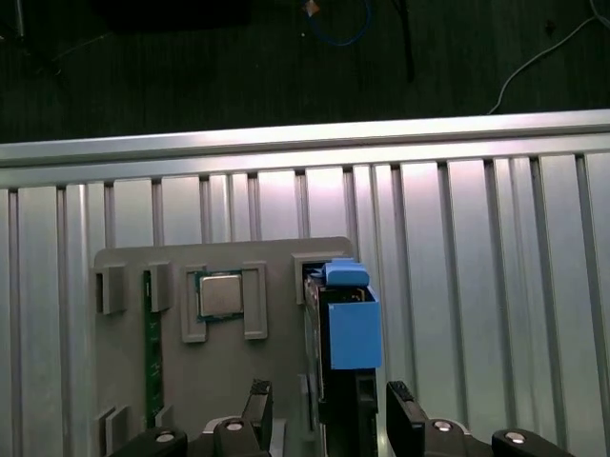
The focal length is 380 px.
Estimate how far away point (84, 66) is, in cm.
112.1
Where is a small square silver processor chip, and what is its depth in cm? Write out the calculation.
Location: (219, 289)
Opposite edges: (199, 295), (241, 295)
Apparent span = 241 - 199 = 42 px
True span: about 3.1 cm
Depth = focal length * true span / apparent span = 380 * 3.1 / 42 = 28.0 cm
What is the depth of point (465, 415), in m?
0.298
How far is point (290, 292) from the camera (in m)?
0.294
